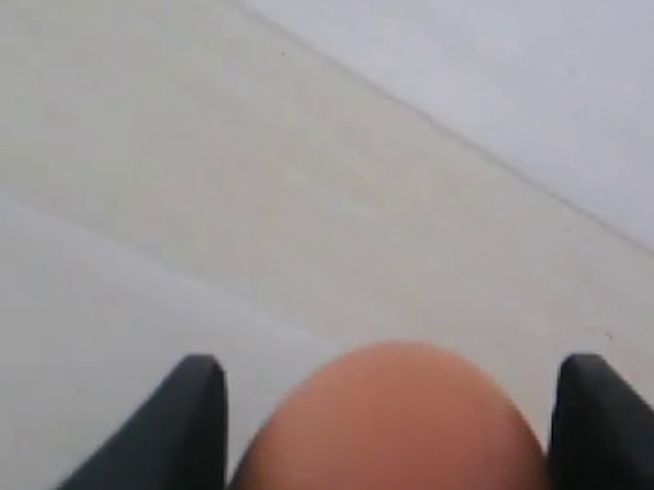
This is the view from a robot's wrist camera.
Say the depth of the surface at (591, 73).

roughly 314 mm

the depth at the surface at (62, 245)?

roughly 263 mm

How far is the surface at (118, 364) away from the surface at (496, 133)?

roughly 174 mm

